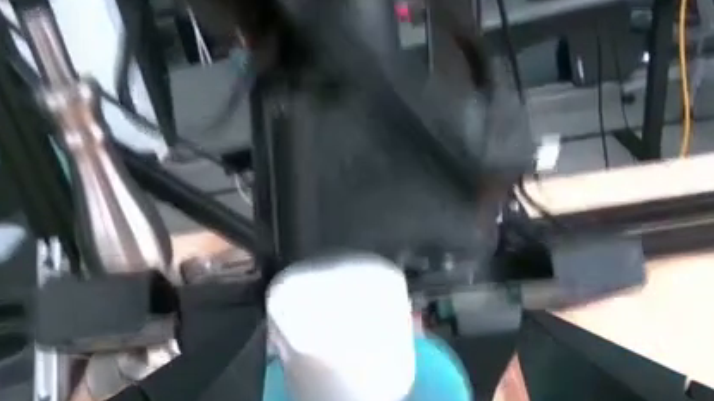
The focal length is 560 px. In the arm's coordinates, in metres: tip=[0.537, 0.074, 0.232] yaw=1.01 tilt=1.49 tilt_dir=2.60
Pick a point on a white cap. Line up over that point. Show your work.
White cap: pixel (336, 298)
Where the gripper would land: (404, 329)
Error right in the picture ≈ -0.012 m
Error up in the picture ≈ 0.000 m
Picture right, in the arm's axes = (cos(yaw), sin(yaw)) = (cos(1.01), sin(1.01)) = (0.532, 0.847)
Picture up, in the arm's axes = (-sin(yaw), cos(yaw)) = (-0.847, 0.532)
Move = error right * picture right + error up * picture up = -0.012 * (0.532, 0.847) + 0.000 * (-0.847, 0.532) = (-0.006, -0.010) m
Target = tip + move = (0.537, 0.074) + (-0.006, -0.010) = (0.531, 0.064) m
Length of the move = sqrt((-0.006)^2 + (-0.010)^2) = 0.012 m
Already lined up (within 0.02 m)? 0.012 < 0.02, so yes
